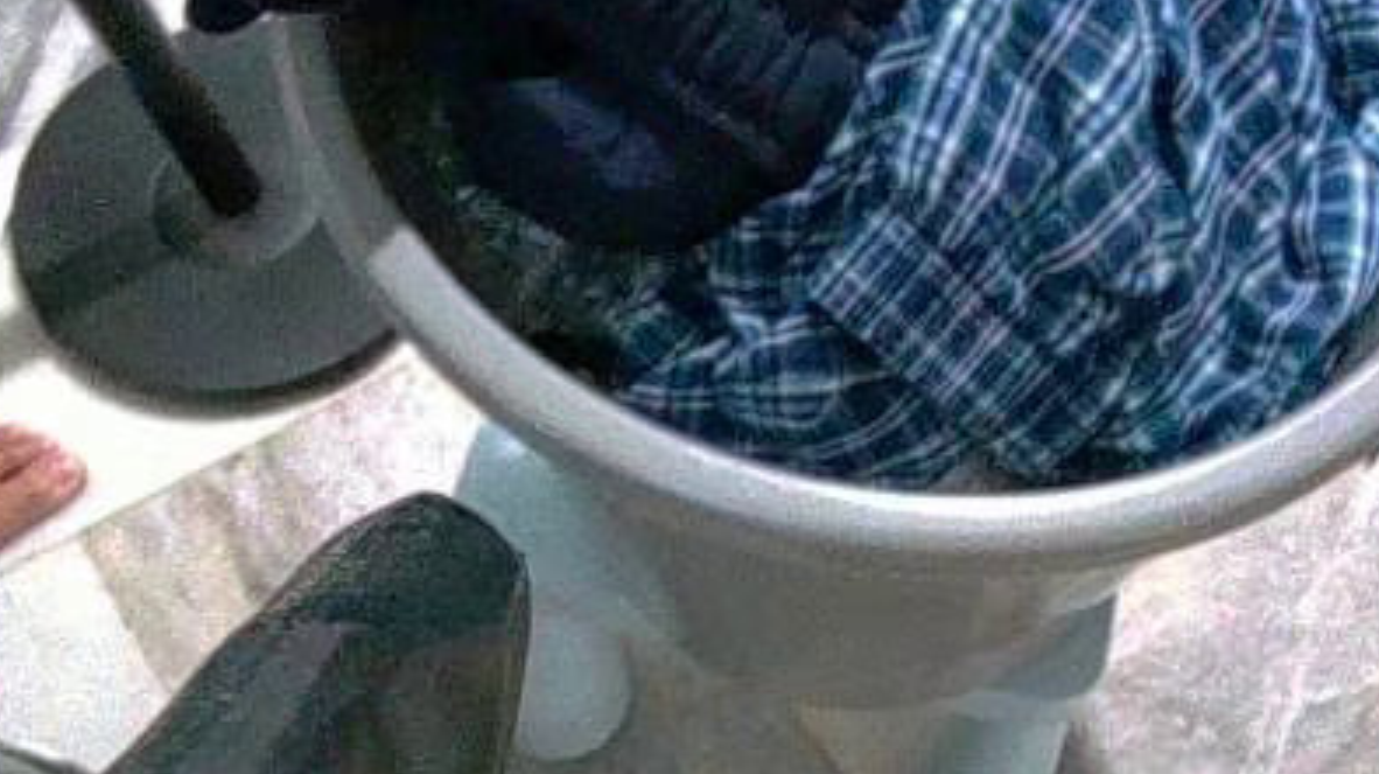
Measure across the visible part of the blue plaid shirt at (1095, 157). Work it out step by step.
Physical size ≈ 14.5 cm
Edges: (900, 17), (1343, 336)
Apparent size = √((1343 − 900)² + (336 − 17)²) = 546 px
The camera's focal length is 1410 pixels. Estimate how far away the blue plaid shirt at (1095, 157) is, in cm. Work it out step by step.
Depth = focal length × physical size / apparent size = 1410 × 14.5 / 546 = 37.4 cm
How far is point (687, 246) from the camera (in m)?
0.368
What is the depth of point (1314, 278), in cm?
38.9
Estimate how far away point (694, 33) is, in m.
0.336
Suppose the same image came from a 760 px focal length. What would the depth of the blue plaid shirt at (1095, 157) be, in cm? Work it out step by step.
Depth = focal length × physical size / apparent size = 760 × 14.5 / 546 = 20.2 cm
